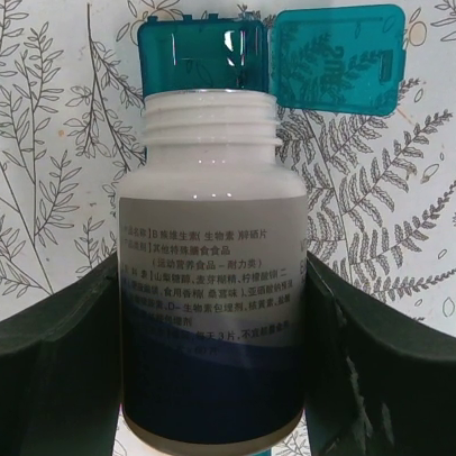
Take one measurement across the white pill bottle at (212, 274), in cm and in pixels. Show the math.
Real size ≈ 4.5 cm
Endpoints: (120, 274), (304, 274)
Apparent size = 304 - 120 = 184 px
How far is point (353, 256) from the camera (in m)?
0.189
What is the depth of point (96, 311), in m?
0.096
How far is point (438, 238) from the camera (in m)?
0.188
